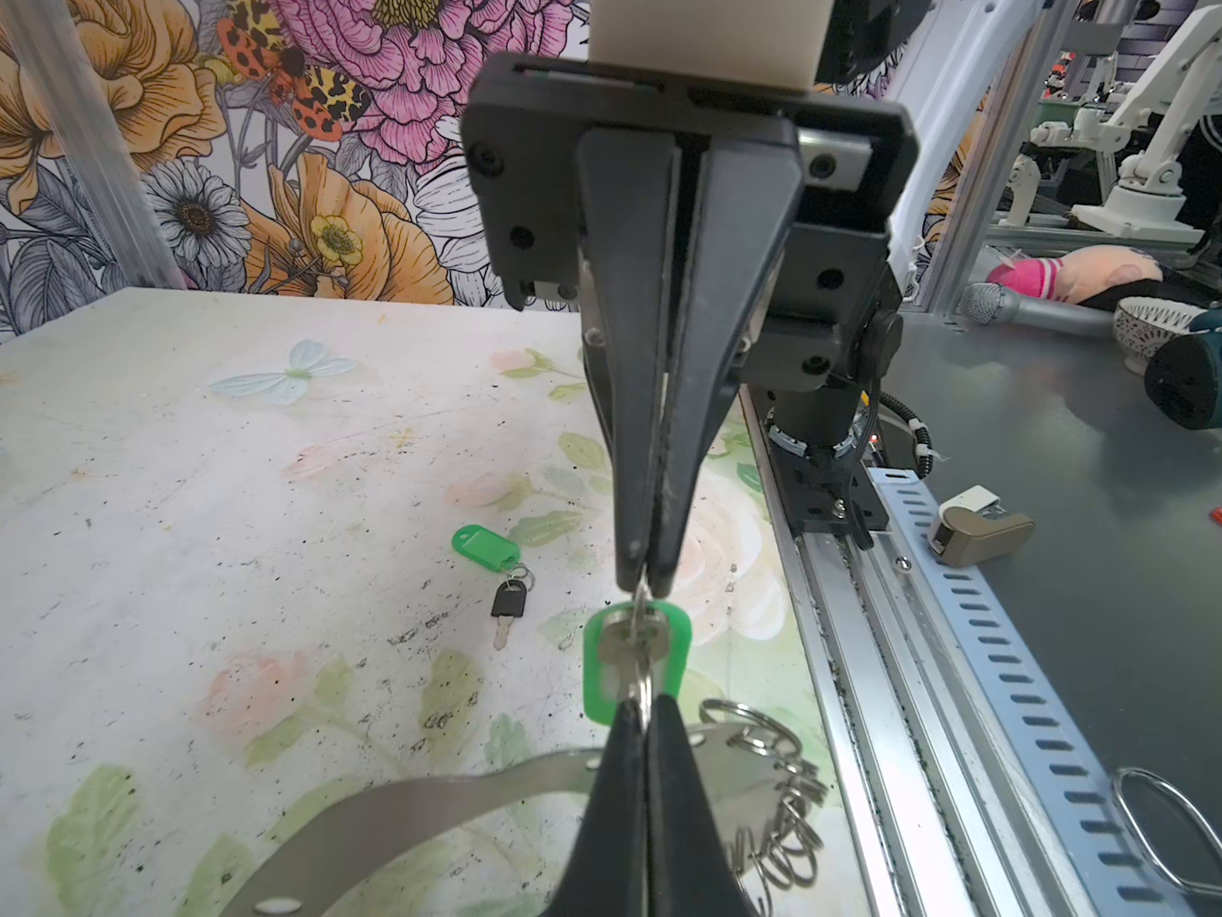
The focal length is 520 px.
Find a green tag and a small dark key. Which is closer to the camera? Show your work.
Green tag: pixel (477, 542), depth ≈ 33.9 cm
Small dark key: pixel (508, 603), depth ≈ 30.4 cm
Depths: 30.4 < 33.9
Closer: small dark key
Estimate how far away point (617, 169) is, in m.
0.10
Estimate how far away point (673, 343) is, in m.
0.10
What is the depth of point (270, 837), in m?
0.21
